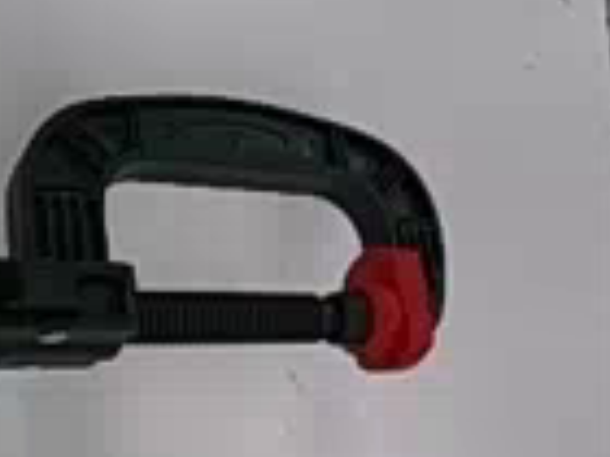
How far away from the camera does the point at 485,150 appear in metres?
0.393

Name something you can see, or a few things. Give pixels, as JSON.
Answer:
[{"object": "clamp", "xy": [233, 137]}]

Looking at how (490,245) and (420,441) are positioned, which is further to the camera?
(490,245)

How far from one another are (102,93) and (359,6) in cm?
11.6

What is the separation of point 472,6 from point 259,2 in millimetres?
111

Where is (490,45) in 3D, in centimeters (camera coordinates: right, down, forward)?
(7.6, -7.5, 40.1)

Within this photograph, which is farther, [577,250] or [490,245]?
[577,250]

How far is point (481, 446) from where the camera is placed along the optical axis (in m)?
0.370

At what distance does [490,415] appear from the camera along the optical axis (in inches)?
14.80

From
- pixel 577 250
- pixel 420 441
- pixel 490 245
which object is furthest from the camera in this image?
pixel 577 250

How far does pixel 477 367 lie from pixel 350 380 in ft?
0.219

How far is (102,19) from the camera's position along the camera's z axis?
0.286 m

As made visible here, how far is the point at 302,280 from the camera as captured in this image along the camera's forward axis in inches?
12.69

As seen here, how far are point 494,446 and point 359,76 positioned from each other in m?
0.155

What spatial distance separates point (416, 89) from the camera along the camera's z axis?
0.370 meters

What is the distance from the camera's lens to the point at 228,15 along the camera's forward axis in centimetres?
31.7

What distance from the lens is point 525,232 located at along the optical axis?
0.402 metres

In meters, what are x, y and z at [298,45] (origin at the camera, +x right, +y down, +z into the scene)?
(-0.003, -0.063, 0.335)
